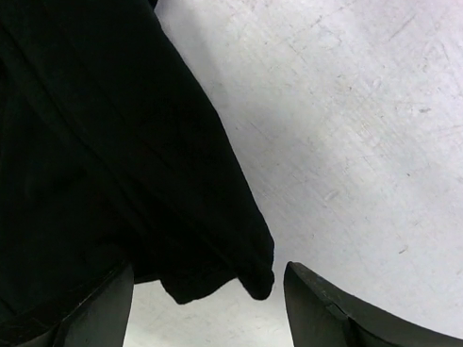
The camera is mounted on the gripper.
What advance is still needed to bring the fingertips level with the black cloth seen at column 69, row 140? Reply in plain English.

Measured along the approach axis, the fingertips are short of the black cloth seen at column 69, row 140 by 2.2 centimeters.

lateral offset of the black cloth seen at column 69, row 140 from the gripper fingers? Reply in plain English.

Laterally, the black cloth seen at column 69, row 140 lies away from the gripper tips by 4.6 centimeters to the left.

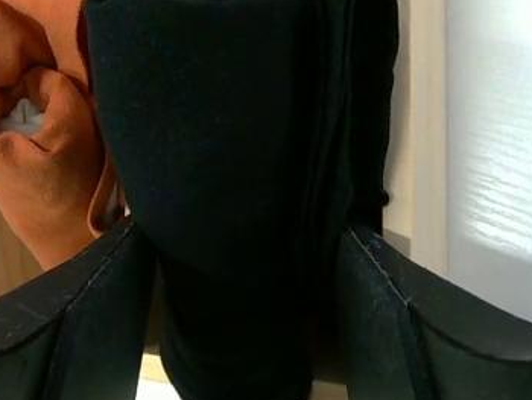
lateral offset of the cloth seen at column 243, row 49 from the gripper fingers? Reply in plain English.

Laterally, the cloth seen at column 243, row 49 lies away from the gripper tips by 0.3 centimeters to the right.

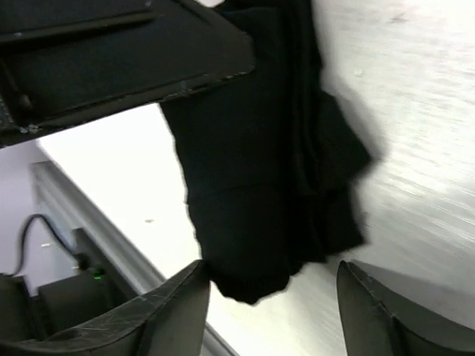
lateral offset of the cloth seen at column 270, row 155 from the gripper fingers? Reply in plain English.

Laterally, the cloth seen at column 270, row 155 lies away from the gripper tips by 0.2 centimeters to the right.

